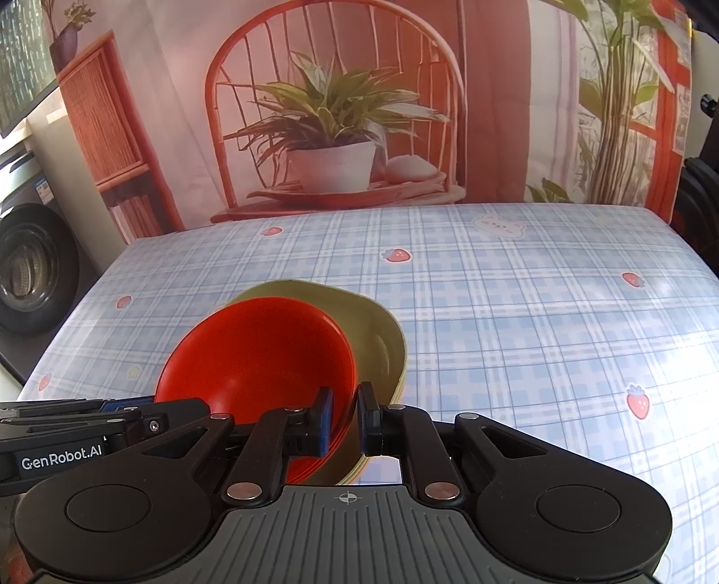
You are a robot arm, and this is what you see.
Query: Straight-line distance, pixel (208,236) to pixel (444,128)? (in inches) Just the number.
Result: 15.8
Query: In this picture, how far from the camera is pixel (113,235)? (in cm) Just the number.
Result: 109.3
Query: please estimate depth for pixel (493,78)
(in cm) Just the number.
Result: 37.5
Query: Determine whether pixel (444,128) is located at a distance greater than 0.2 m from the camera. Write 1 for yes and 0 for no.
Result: 1
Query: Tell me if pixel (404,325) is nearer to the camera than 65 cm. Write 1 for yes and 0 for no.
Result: 1
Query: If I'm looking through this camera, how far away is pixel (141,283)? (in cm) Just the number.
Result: 40.7
